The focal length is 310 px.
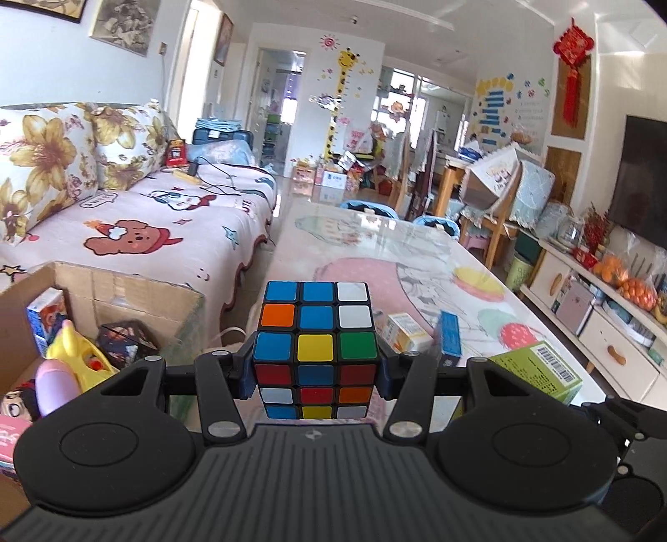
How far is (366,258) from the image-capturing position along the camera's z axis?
0.655 meters

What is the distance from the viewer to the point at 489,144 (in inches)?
103.47

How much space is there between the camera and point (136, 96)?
1.420 m

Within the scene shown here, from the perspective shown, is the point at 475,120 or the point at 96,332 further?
the point at 475,120

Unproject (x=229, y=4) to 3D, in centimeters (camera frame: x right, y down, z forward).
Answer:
(-90.9, -267.5, 226.0)

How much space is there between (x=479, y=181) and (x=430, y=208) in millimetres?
501

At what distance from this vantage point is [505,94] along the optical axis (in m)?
2.288

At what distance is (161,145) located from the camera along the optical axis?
53.07 inches

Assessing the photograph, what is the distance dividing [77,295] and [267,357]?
0.293m

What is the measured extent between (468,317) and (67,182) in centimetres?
113.3

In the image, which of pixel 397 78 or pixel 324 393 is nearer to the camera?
pixel 324 393

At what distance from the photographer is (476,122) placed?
2.881m

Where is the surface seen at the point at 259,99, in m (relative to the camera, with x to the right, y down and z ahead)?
(-0.870, -2.460, 4.140)

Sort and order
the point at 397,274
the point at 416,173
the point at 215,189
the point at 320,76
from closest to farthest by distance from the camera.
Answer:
1. the point at 397,274
2. the point at 215,189
3. the point at 416,173
4. the point at 320,76

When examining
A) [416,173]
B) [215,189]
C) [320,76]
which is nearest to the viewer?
[215,189]

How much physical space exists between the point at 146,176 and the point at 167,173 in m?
0.135

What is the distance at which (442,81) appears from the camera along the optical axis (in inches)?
163.71

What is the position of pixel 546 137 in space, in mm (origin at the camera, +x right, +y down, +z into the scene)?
(1763, -968, 1749)

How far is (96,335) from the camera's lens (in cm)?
27.3

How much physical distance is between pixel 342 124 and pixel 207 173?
9.769ft

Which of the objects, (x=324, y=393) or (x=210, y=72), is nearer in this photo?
(x=324, y=393)

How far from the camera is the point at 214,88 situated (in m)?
2.739

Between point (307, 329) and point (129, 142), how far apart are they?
132.2 cm
